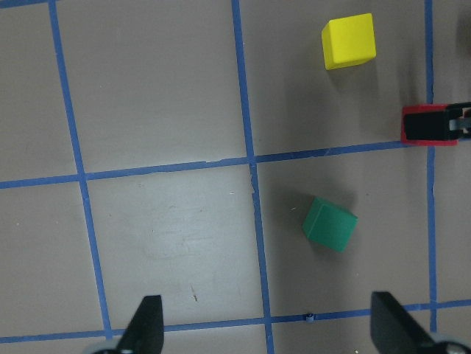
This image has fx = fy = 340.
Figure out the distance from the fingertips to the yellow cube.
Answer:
About 336mm.
